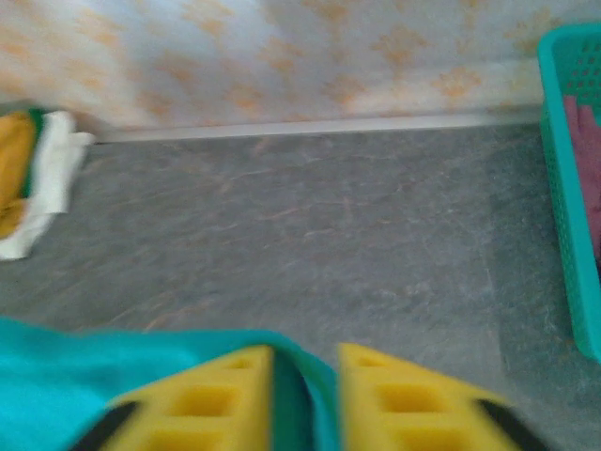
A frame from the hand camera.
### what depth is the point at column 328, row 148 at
19 inches

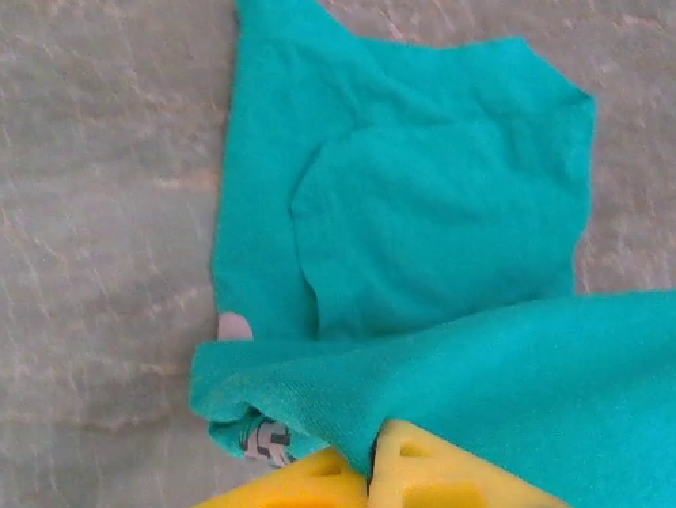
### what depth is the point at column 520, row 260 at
11 inches

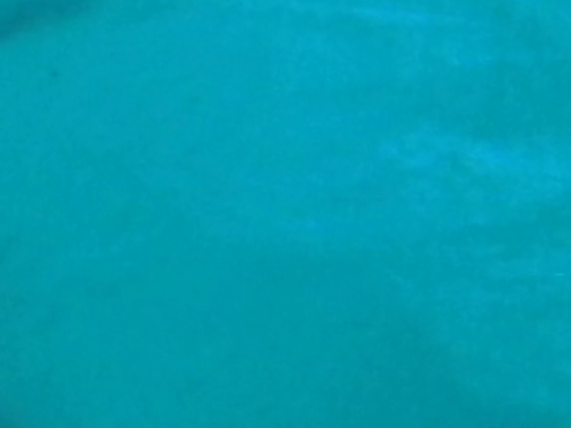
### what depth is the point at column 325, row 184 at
9 inches

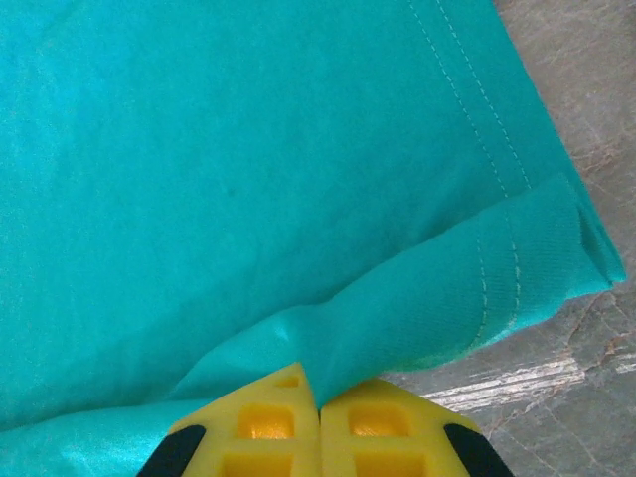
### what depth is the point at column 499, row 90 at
4 inches

